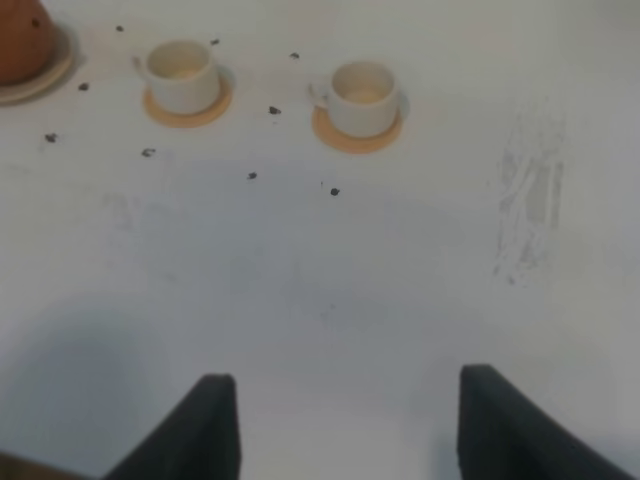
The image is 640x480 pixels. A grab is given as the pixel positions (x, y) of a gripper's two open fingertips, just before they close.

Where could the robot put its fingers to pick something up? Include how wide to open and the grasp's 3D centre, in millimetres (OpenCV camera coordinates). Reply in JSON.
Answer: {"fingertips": [[137, 99], [232, 79]], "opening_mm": 78, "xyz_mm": [-108, -127, 497]}

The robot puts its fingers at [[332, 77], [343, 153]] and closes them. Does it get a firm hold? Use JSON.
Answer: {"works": true}

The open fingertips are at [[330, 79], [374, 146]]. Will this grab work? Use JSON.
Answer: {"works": true}

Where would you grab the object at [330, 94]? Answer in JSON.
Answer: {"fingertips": [[306, 114], [402, 104]]}

